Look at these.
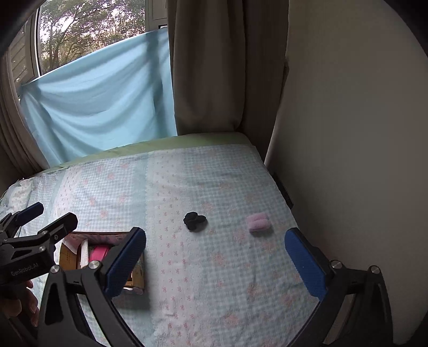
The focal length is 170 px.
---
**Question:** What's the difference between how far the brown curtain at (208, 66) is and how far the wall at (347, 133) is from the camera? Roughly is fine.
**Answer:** 212 mm

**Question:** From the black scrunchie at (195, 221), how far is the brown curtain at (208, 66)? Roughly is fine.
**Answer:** 661 mm

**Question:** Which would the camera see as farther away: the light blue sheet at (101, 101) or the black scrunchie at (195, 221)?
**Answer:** the light blue sheet

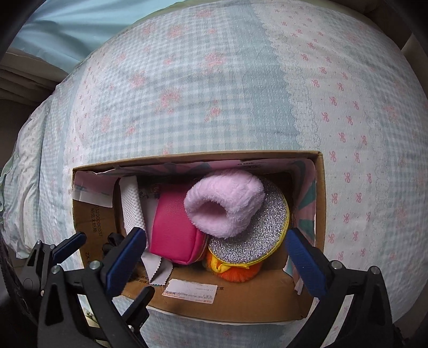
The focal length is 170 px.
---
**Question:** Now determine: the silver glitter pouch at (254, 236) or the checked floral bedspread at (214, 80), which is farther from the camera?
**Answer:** the checked floral bedspread

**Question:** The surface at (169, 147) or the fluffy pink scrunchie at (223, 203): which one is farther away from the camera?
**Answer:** the surface at (169, 147)

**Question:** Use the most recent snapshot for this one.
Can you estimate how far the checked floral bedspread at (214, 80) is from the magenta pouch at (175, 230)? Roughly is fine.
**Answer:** 234 mm

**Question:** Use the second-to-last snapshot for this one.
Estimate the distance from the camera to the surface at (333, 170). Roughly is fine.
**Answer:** 499 mm

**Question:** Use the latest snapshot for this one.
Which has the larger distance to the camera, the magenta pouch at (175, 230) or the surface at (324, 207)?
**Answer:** the magenta pouch at (175, 230)

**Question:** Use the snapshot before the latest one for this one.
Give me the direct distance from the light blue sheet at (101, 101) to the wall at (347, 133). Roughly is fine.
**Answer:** 1276 mm

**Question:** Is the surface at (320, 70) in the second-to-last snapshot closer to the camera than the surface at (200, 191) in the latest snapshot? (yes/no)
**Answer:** no

